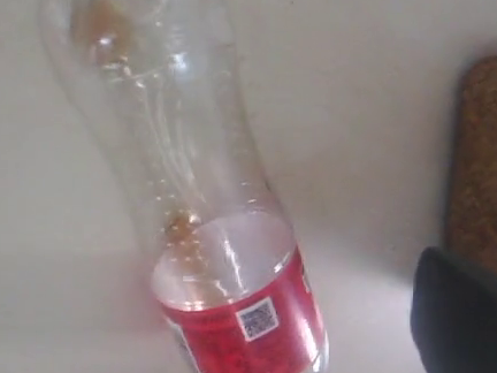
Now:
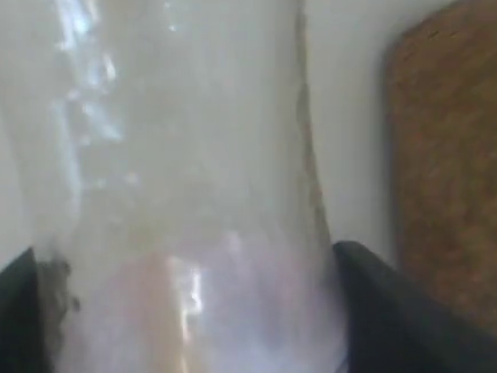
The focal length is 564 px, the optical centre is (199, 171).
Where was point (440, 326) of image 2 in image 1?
on the gripper
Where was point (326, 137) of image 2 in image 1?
[422, 126]
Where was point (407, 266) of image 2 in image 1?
[468, 244]
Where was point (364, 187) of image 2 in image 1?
[439, 175]
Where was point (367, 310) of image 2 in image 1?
on the gripper
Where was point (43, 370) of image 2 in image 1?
on the gripper
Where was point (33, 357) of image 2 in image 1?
on the gripper
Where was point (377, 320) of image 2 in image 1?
on the gripper
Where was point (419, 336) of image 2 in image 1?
on the gripper
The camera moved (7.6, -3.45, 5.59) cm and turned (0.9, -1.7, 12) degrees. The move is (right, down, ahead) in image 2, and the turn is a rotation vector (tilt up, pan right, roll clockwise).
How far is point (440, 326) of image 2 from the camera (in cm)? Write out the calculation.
Same point in image 1: it moves with the camera, so can't triangulate
Estimated depth: about 8.3 cm
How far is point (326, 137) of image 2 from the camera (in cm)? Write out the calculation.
Same point in image 1: (422, 126)
Lens distortion: small
Without the rotation = (422, 126) rotated by (-0.9, 1.7, -12) degrees = (428, 87)
Shift in x = 428 - 326 = 102 px
Pixels from centre = 428 - 199 = 229 px
Depth = (focal length * move right - pixels from centre * move ahead) / shift = (564 * 7.6 - 229 * 5.59) / 102 = (4286.4 - 1280.11) / 102 = 3006.29 / 102 = 29.5 cm
